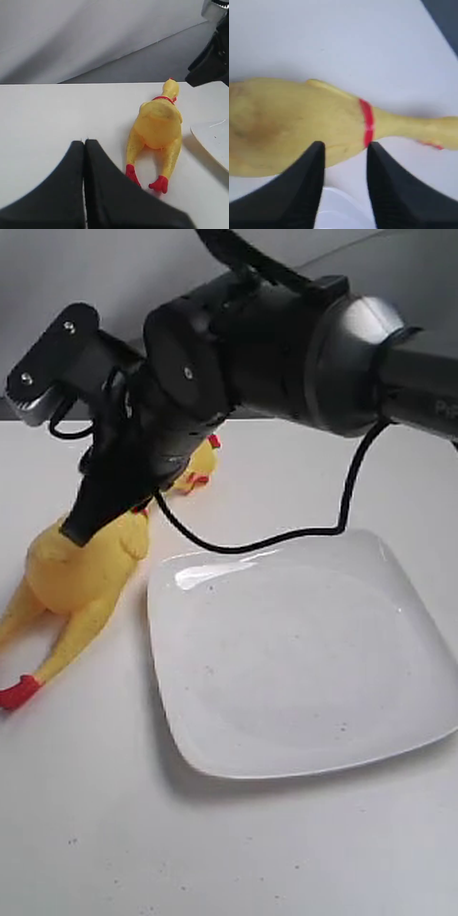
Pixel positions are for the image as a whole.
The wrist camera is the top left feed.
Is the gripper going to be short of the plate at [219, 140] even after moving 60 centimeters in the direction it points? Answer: no
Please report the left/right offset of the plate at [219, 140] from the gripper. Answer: My estimate is 24.9 centimeters right.
